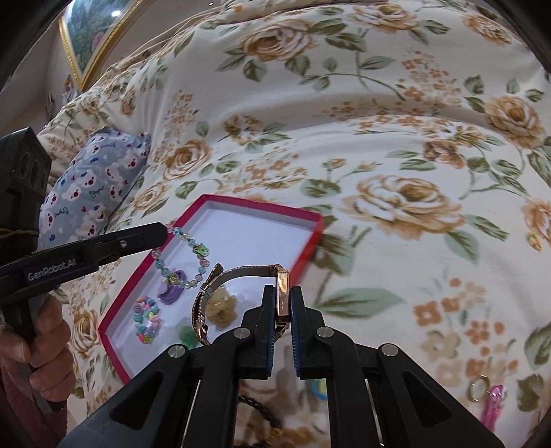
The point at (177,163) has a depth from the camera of 53.8 cm.
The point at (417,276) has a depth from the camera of 17.0 cm.
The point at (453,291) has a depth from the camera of 14.4 cm.
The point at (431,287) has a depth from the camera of 15.7 cm.
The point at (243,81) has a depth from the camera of 39.9 cm.
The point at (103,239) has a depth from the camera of 10.0 cm.
